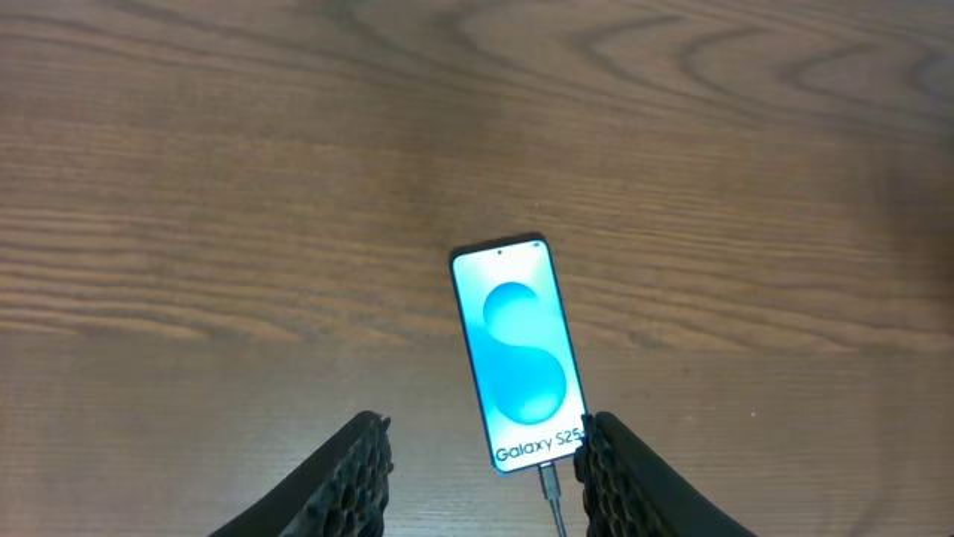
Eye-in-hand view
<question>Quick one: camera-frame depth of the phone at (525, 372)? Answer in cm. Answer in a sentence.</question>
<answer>Relative to the camera, the phone at (525, 372) sits at a depth of 34.6 centimeters.</answer>
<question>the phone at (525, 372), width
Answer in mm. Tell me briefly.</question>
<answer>The phone at (525, 372) has a width of 74 millimeters.</answer>
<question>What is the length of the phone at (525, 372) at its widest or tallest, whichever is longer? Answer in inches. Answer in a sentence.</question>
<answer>The maximum extent of the phone at (525, 372) is roughly 6.4 inches.</answer>
